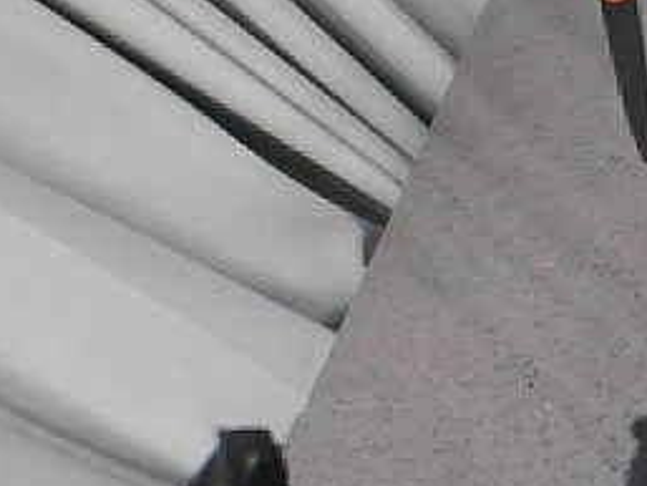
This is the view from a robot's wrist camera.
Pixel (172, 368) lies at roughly 78.3 centimetres from the camera.
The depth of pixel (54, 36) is 78.9 centimetres.
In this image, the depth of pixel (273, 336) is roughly 83.3 centimetres.
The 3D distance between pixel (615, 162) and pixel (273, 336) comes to 25.4 centimetres.
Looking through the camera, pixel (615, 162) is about 74.4 centimetres away.
